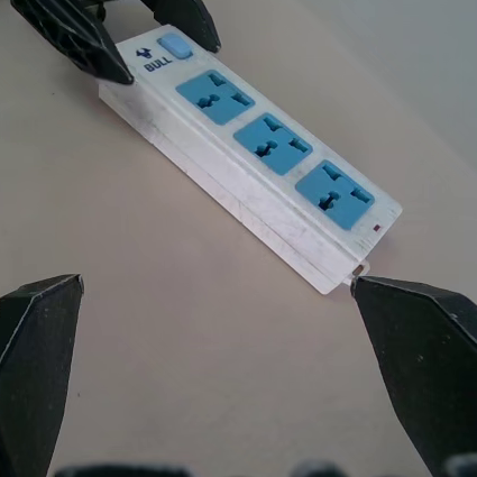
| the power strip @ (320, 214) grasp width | 6 cm |
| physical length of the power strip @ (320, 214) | 17 cm |
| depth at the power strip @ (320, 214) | 21 cm |
